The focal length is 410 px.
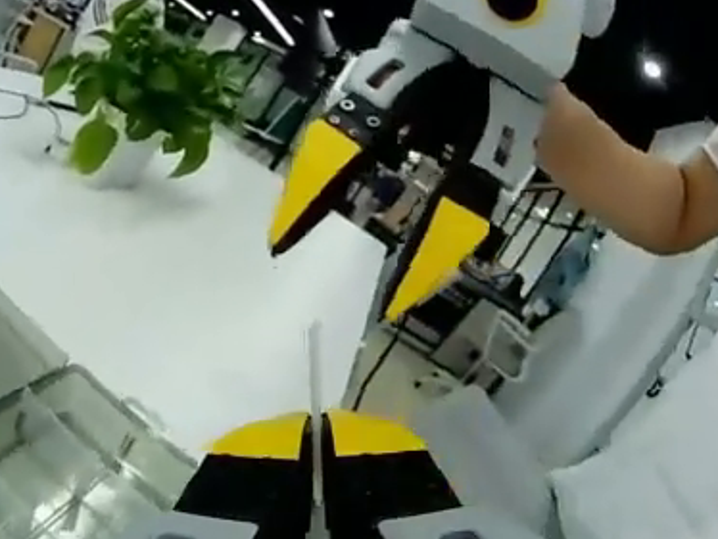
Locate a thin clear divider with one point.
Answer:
(310, 361)

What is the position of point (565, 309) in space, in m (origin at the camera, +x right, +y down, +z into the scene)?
(1.434, 0.301, 2.544)

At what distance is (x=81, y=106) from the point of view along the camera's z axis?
48.4 cm

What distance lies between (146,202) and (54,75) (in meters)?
0.279

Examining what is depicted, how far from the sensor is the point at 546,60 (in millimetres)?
149

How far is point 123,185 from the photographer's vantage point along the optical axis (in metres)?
0.604

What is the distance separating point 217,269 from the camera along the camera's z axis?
1.940 feet

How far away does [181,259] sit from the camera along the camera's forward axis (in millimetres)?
543

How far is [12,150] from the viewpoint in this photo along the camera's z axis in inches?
17.21

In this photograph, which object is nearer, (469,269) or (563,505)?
(563,505)

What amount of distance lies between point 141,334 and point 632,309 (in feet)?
7.467

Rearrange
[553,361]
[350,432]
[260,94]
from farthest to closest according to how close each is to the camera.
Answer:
[260,94]
[553,361]
[350,432]

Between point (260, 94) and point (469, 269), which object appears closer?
point (469, 269)

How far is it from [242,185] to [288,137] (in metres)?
0.890

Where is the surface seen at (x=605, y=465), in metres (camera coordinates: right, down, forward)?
(0.143, 0.114, 0.180)

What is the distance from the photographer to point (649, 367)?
148.3 centimetres

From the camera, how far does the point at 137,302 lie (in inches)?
15.38

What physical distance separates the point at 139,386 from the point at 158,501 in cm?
11.5
